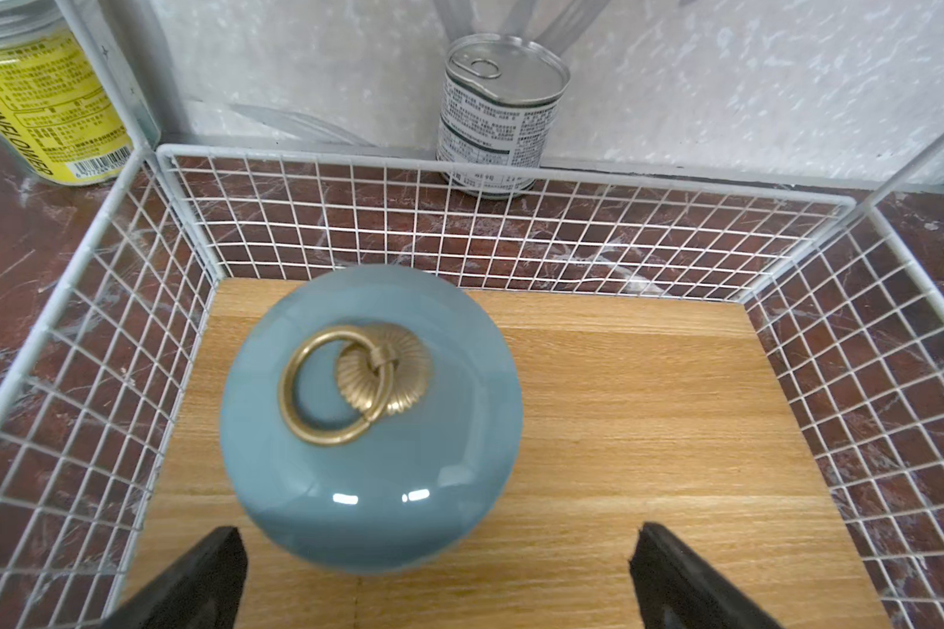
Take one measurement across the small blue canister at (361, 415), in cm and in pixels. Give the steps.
True size ≈ 7.2 cm
Edge pixels: (226, 382), (516, 454)
Size in pixels = √((516 - 226)² + (454 - 382)²) = 299 px
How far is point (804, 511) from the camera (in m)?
0.174
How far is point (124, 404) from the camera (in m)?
0.179
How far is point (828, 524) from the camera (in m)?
0.173
